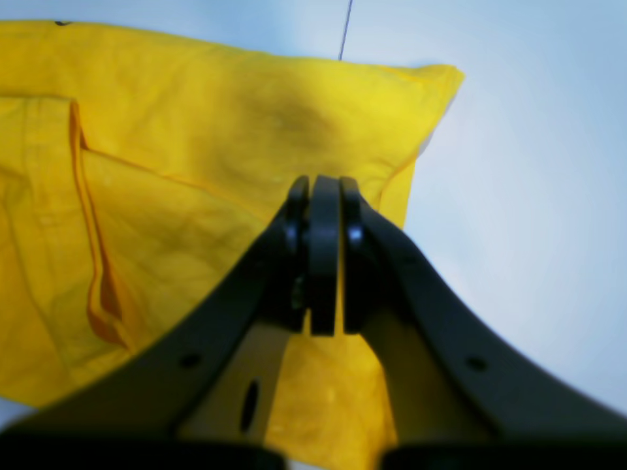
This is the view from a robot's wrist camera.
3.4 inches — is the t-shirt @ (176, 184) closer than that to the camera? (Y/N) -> N
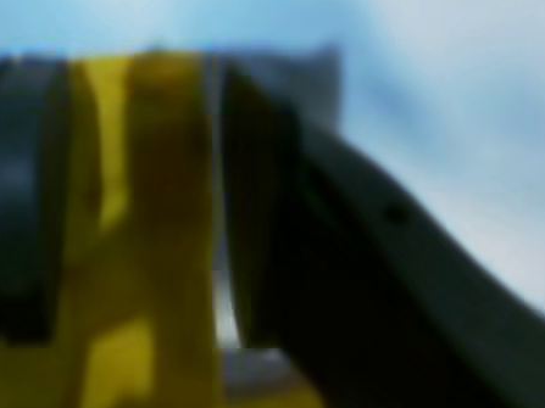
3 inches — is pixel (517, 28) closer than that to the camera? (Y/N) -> N
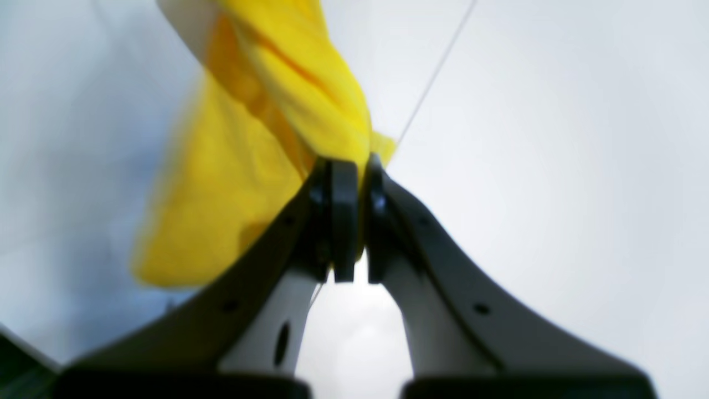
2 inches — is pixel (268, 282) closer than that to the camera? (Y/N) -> N
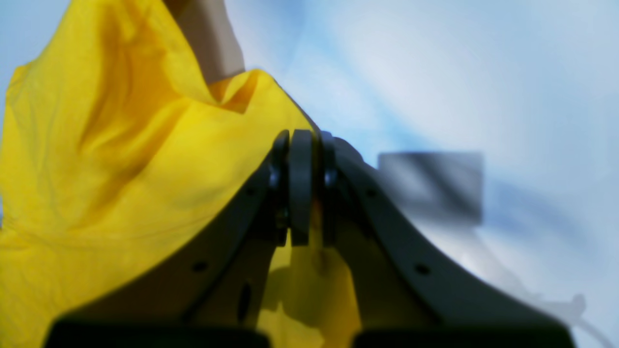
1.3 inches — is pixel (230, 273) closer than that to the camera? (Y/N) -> N
